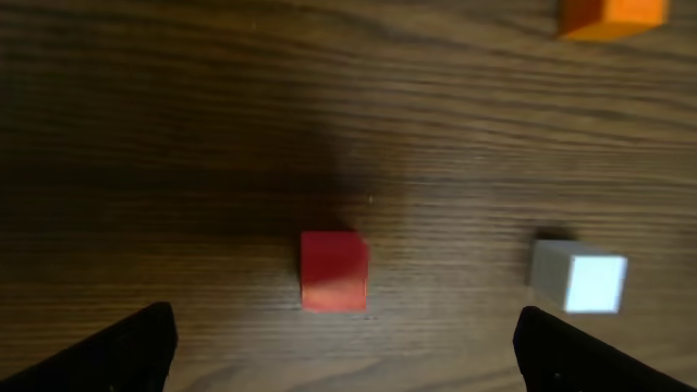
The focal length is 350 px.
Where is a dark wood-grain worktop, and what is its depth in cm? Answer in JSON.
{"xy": [164, 131], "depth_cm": 14.9}
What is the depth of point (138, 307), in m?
0.16
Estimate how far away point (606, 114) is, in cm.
17.4
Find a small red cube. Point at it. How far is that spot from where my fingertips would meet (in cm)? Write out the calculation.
Where the fingertips would meet: at (341, 327), depth ~ 9.6 cm
Small red cube: at (334, 270), depth ~ 13.8 cm
Ahead = object depth - fingertip depth = 13.8 - 9.6 = 4.2 cm
Right of the fingertips ~ -0.3 cm
Down from the fingertips ~ -0.7 cm
Straight-line distance = sqrt(ahead**2 + right**2 + down**2) = sqrt(4.2**2 + (-0.3)**2 + (-0.7)**2) = 4.3 cm
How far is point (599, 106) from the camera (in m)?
0.17
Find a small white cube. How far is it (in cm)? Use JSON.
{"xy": [577, 277], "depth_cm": 15.5}
